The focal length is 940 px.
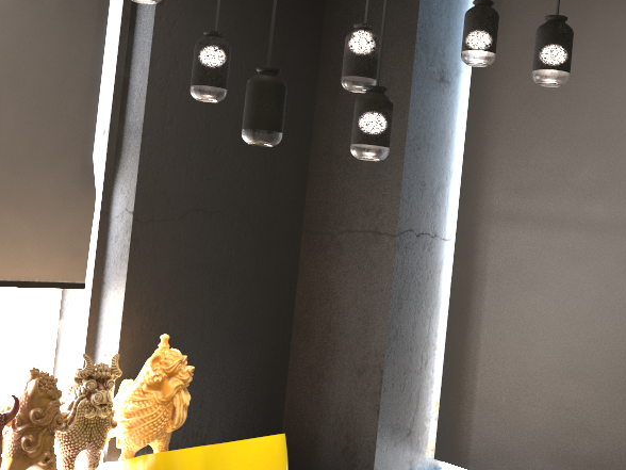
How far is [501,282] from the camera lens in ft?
15.6

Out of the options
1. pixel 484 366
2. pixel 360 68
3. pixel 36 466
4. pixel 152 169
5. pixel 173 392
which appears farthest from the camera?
pixel 484 366

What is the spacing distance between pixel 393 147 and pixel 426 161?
20 centimetres

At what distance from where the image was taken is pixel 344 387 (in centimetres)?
491

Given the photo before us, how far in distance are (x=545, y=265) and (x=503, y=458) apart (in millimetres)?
971

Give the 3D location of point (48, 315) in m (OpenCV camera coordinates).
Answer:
(-1.33, 0.41, 4.73)

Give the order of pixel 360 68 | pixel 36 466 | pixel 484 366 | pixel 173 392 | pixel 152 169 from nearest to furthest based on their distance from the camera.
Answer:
pixel 360 68
pixel 36 466
pixel 173 392
pixel 152 169
pixel 484 366

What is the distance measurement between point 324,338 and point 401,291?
1.75 ft

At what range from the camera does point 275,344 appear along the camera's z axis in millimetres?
5134

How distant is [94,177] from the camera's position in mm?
4529

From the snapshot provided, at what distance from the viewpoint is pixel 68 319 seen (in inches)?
185

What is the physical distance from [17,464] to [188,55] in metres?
2.04

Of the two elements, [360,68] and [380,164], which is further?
[380,164]

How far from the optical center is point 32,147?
4.28 m

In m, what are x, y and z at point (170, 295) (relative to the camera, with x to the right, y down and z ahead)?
(-0.70, 0.30, 4.62)

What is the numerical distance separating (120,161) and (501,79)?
1.98 meters

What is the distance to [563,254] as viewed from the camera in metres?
4.52

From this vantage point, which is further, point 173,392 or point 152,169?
point 152,169

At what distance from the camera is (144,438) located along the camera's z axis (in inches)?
160

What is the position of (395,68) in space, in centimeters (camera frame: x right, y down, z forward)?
(42, -85, 478)

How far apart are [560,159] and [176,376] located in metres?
2.09

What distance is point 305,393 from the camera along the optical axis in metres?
5.11
